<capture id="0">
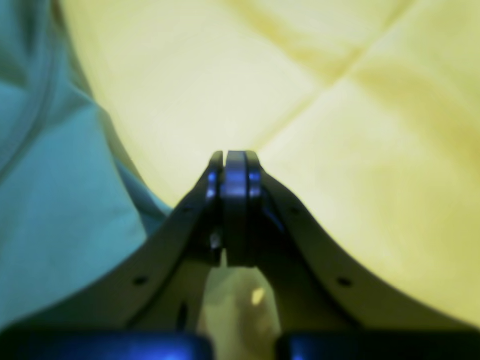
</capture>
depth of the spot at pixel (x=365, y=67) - 18.0 centimetres
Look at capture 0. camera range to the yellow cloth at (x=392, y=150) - 17.4 centimetres
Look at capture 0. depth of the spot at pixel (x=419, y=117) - 17.6 centimetres
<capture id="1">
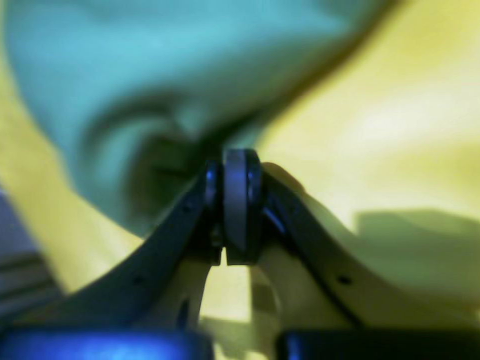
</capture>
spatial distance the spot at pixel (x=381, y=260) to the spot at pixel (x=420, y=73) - 8.1 centimetres
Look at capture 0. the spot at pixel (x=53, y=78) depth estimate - 17.0 centimetres
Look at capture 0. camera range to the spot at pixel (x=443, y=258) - 16.6 centimetres
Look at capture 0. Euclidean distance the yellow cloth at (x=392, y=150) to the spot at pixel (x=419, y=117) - 2.8 centimetres
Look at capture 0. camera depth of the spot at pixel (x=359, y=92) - 17.7 centimetres
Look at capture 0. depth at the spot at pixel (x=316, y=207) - 16.8 centimetres
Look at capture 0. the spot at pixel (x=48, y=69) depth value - 17.0 centimetres
